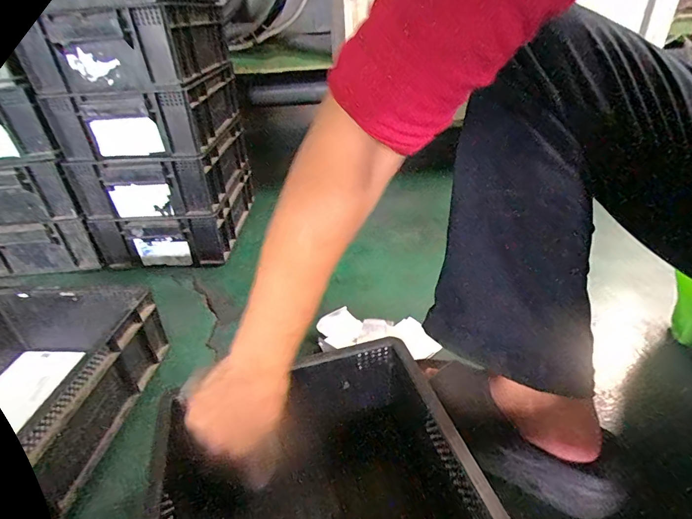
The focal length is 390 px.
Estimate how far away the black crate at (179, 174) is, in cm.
81.7
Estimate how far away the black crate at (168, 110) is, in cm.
74.9
